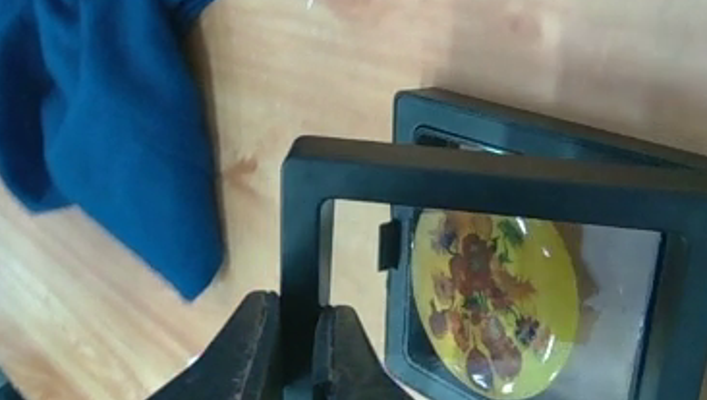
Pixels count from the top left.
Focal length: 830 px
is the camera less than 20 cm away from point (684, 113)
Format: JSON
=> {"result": true}
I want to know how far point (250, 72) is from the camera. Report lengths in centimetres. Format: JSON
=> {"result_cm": 23.1}
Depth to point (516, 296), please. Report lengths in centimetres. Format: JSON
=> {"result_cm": 15.5}
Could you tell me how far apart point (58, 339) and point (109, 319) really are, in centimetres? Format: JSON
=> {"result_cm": 7.3}
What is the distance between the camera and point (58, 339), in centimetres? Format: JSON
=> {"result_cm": 40.9}
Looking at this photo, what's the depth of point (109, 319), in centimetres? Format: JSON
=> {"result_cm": 35.2}
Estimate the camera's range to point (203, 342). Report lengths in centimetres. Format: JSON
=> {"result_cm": 29.0}
